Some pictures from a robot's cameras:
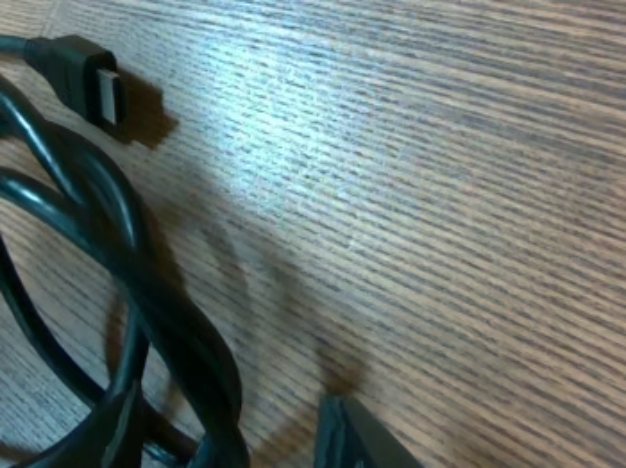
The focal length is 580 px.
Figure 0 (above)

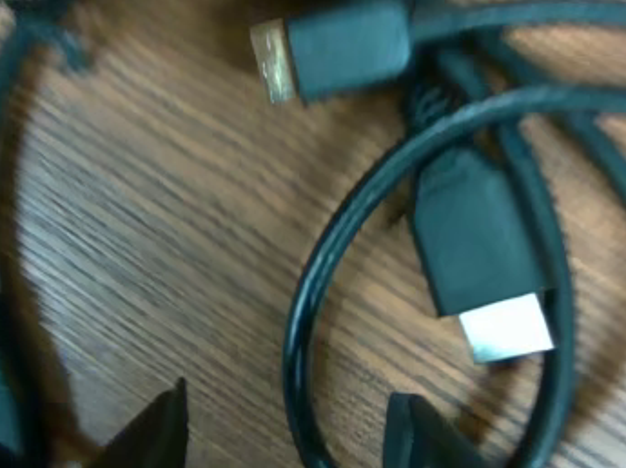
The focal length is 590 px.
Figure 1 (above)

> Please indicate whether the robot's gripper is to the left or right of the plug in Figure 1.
Left
